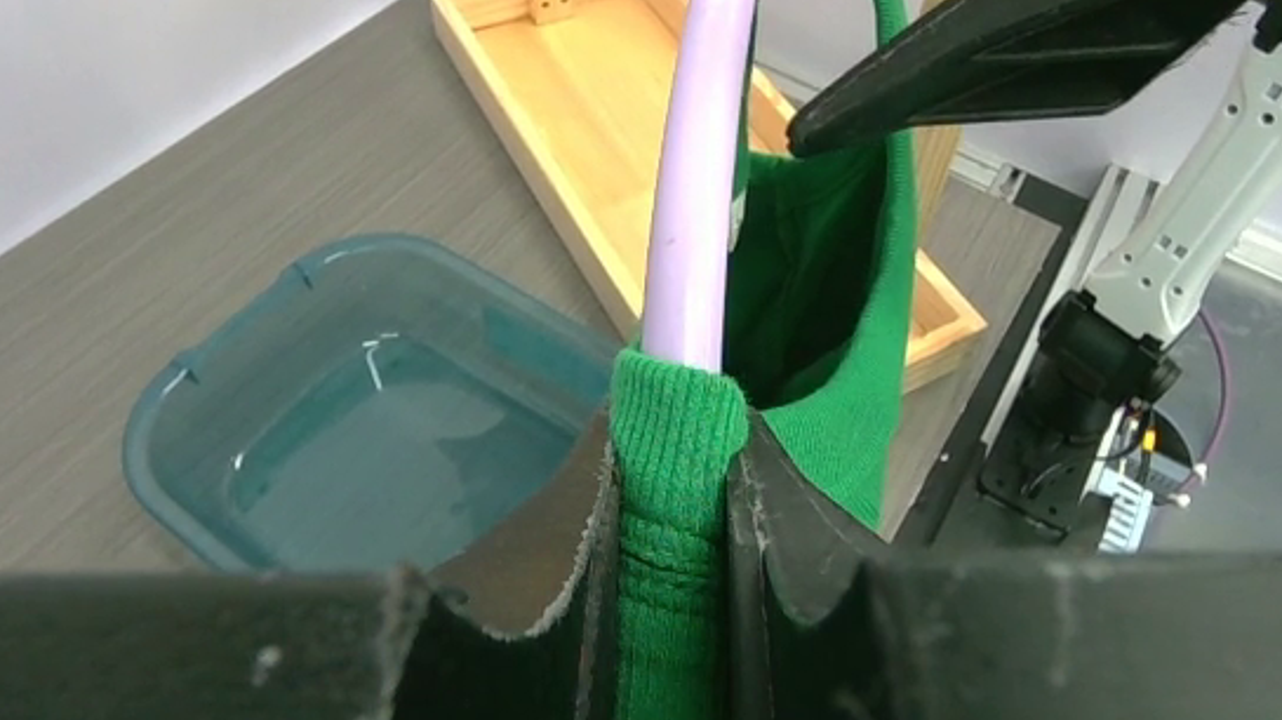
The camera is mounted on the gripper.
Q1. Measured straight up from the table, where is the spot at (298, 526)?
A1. 0.0 cm.

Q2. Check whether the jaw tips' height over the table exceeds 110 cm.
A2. No.

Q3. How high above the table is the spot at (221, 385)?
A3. 5.9 cm.

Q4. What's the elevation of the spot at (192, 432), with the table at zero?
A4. 5.1 cm.

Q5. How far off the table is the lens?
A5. 59.3 cm.

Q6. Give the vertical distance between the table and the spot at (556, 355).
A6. 5.6 cm.

